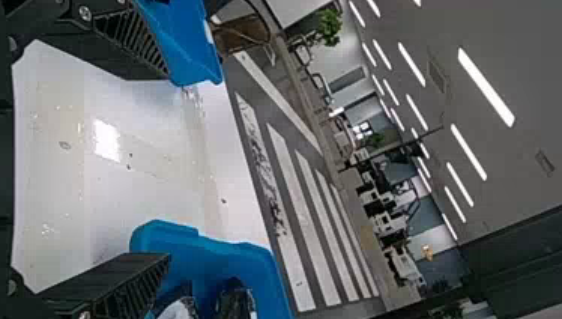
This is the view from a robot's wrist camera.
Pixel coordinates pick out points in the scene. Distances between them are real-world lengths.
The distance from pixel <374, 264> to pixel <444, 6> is 497 cm.
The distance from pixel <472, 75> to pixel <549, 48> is 167 cm.
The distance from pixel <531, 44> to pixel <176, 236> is 380 cm.
